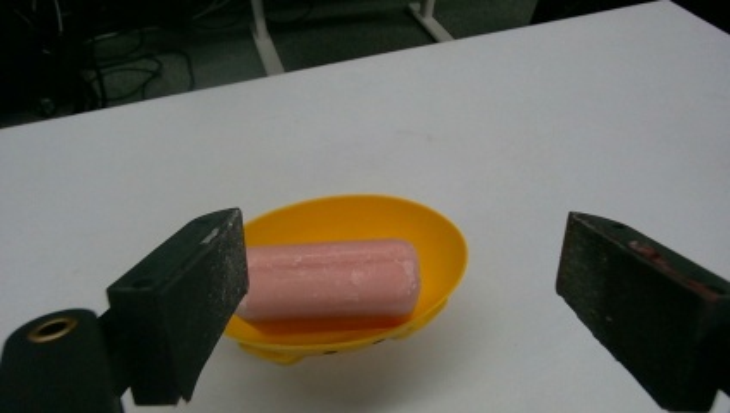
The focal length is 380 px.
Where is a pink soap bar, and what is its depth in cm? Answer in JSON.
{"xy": [348, 279], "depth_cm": 14.4}
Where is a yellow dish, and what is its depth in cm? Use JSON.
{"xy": [343, 217], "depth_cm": 20.1}
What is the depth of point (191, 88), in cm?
141.8
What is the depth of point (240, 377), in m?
0.194
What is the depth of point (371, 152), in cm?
29.5
